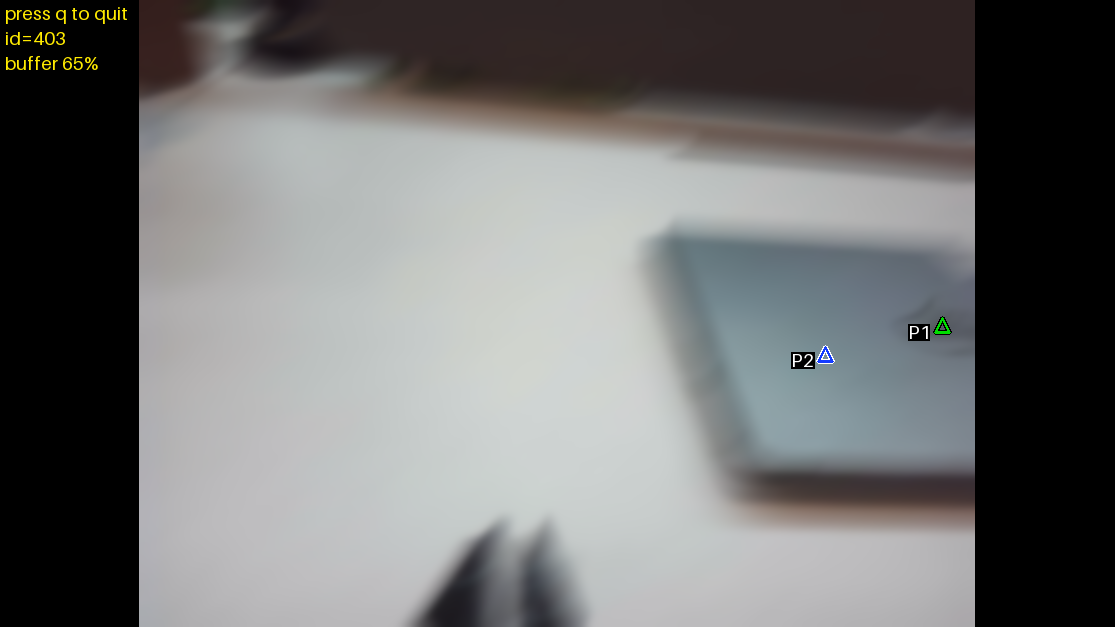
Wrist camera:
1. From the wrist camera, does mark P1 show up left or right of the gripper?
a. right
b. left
a
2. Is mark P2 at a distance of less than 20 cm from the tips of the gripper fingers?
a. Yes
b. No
b
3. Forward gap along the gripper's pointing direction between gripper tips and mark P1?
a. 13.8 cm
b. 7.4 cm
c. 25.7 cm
c
